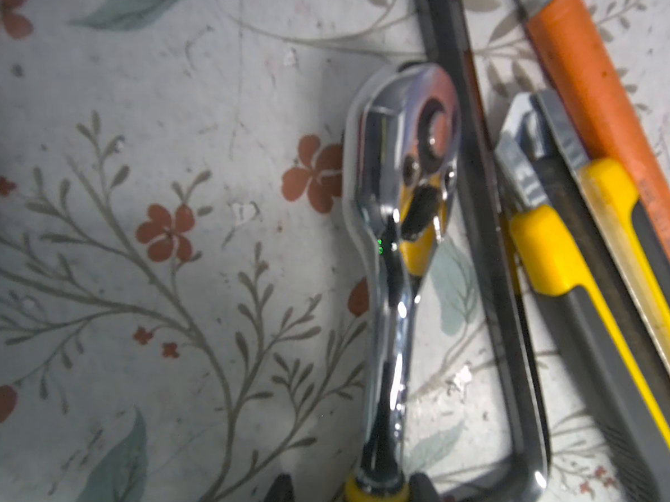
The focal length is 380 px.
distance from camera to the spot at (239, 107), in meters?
0.087 m.
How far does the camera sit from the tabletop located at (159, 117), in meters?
0.085 m.
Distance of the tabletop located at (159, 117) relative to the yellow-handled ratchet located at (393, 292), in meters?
0.061 m.
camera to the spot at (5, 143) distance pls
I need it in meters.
0.081 m.
